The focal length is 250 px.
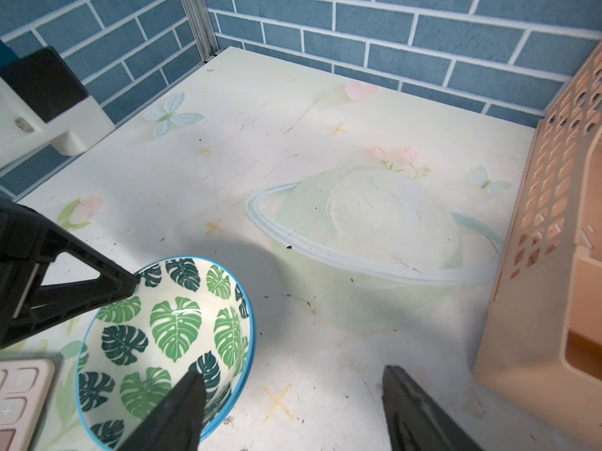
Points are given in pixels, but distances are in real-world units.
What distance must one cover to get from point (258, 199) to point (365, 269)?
0.493ft

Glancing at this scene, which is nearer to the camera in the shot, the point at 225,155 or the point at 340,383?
the point at 340,383

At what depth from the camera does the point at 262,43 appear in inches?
20.22

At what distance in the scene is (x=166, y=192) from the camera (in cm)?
33.6

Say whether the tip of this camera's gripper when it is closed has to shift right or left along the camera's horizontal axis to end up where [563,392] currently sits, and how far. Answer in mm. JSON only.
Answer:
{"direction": "right", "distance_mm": 145}

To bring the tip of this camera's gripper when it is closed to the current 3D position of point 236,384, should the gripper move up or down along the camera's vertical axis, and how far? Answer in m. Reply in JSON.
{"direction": "down", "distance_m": 0.040}

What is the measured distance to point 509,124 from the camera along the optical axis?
1.188ft

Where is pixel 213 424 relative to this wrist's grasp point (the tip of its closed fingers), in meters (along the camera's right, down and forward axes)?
(-0.047, 0.056, 0.049)

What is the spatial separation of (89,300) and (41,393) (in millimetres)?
137

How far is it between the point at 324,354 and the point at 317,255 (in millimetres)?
91

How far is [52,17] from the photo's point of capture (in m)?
0.36

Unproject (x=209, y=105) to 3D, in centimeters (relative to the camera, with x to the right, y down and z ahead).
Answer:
(-16.1, -19.7, 44.1)

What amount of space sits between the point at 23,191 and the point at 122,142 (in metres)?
0.17

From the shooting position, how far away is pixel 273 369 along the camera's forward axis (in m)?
0.21

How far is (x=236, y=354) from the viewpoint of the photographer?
0.641 ft

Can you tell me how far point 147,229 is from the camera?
11.98 inches

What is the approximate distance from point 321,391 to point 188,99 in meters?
0.48

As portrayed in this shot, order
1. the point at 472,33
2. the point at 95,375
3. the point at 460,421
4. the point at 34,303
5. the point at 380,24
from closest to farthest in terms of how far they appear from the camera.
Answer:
the point at 34,303, the point at 95,375, the point at 460,421, the point at 472,33, the point at 380,24

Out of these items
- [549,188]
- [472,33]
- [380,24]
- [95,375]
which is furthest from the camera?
[380,24]

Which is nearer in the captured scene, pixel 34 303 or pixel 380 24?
pixel 34 303

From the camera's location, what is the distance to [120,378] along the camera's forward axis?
0.584 feet

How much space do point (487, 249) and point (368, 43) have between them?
0.33 m

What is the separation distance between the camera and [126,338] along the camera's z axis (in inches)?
7.52

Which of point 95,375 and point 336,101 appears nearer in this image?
point 95,375

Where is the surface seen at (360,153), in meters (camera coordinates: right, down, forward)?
(0.079, -0.090, 0.350)

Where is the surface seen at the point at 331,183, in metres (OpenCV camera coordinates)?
(0.037, -0.048, 0.324)

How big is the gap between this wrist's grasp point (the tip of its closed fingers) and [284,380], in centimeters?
13.6
